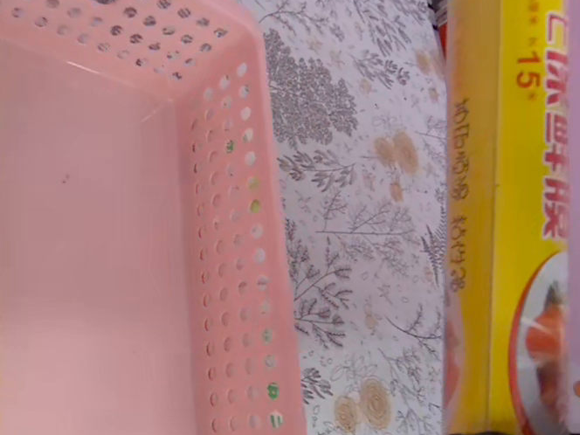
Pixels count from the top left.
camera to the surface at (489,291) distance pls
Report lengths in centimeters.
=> Roughly 23.8 cm.
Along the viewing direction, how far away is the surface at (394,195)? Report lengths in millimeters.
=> Looks like 610 mm.
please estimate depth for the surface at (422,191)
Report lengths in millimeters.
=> It's about 650 mm away.
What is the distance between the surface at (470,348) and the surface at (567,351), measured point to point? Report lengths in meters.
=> I'd say 0.031 m.
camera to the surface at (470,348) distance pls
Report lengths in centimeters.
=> That's 23.8 cm.
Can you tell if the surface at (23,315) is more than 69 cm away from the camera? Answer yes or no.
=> no
